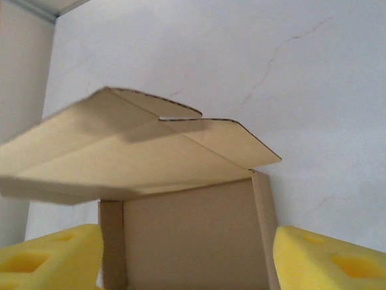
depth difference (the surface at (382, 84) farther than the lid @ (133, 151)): 0.055 metres.
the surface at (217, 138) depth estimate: 0.210 metres.
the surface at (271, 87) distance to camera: 0.357 metres.
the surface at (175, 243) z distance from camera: 0.403 metres.
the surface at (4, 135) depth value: 0.673 metres.
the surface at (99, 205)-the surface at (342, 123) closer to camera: The surface at (342, 123).
